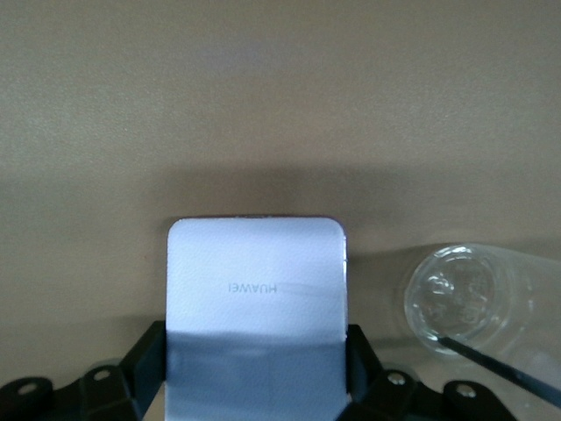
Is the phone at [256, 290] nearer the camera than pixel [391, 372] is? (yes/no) No
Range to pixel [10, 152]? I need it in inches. 5.6 inches
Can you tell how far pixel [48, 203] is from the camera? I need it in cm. 14.8 centimeters
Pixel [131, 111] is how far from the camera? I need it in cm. 14.8 centimeters
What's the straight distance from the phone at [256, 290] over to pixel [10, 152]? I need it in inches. 4.7 inches
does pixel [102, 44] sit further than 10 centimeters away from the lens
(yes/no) Yes
